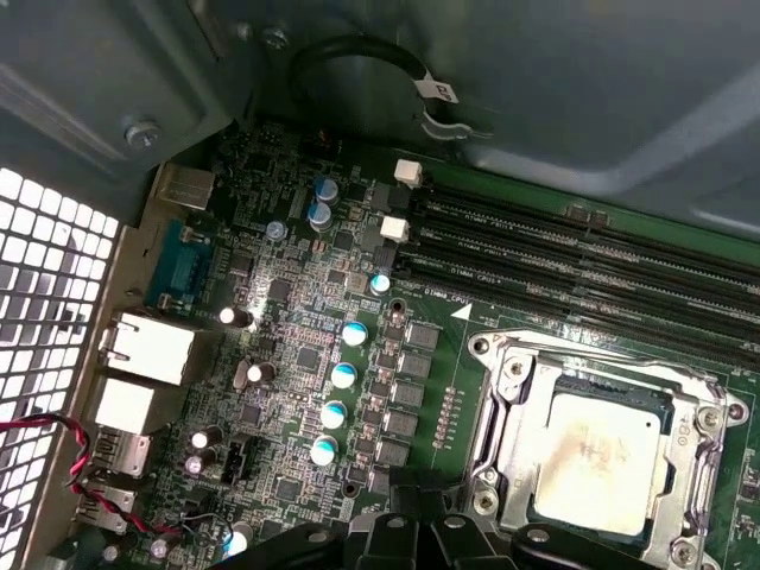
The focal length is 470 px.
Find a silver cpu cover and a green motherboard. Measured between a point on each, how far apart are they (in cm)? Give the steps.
Silver cpu cover: pixel (597, 439), depth ≈ 15.7 cm
Green motherboard: pixel (682, 305), depth ≈ 16.8 cm
Offset across the image ≈ 5.7 cm
Depth offset = 16.8 − 15.7 = 1.1 cm
Total distance = √(offset across the image² + depth offset²) = √(5.7² + 1.1²) = 5.8 cm
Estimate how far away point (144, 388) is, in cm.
13.8
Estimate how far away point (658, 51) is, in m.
0.102
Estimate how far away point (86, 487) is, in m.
0.147
